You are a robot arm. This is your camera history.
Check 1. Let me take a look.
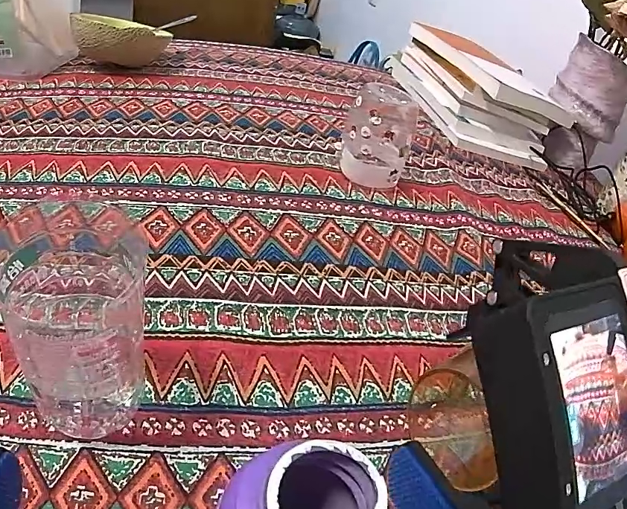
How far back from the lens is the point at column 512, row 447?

It's about 13.6 cm away.

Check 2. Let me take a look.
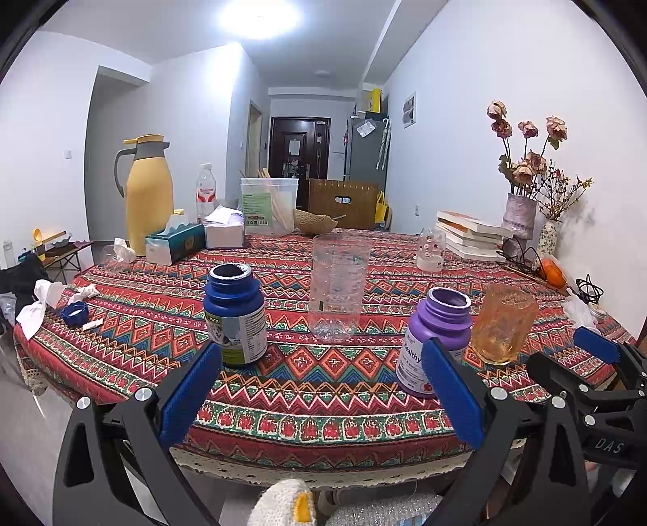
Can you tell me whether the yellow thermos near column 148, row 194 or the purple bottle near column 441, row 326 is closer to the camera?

It looks like the purple bottle is nearer.

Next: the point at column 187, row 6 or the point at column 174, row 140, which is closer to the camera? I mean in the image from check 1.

Pretty sure it's the point at column 174, row 140.

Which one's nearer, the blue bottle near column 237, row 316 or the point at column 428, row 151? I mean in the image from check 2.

It looks like the blue bottle near column 237, row 316 is nearer.

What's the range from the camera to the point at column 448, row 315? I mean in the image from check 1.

35.8 cm.

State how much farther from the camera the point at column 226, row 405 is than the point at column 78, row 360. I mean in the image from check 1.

9.8 cm, approximately.

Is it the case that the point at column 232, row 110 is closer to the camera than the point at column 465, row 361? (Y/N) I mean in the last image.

N.

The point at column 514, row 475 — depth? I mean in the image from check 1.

Depth: 13.4 cm.

